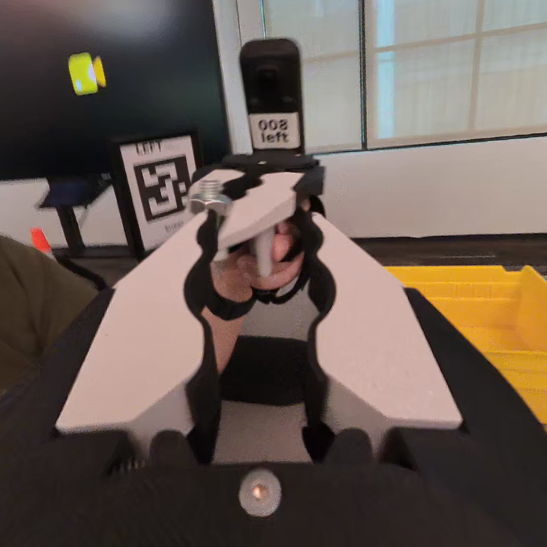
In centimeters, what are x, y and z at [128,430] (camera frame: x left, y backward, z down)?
(2.5, -6.5, 2.7)

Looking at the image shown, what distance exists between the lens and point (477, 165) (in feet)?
8.541

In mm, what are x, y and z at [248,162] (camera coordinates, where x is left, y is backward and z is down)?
(19, -257, -84)

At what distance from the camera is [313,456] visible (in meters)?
0.405

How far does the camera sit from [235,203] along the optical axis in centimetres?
18.4

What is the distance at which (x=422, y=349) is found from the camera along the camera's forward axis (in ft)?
0.257

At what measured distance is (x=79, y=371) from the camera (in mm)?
73

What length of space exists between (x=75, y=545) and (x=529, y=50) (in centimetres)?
325.1

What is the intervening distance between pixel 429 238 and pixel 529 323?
102.99 inches

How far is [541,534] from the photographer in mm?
54

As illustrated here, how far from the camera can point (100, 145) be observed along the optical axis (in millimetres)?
1583

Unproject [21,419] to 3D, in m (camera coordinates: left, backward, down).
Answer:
(0.045, -0.065, 0.025)

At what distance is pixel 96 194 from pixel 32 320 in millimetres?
1475

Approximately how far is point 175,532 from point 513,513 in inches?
1.86

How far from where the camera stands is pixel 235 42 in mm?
2534

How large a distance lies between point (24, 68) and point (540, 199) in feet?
10.741

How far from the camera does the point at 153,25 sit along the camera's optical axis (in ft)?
4.299
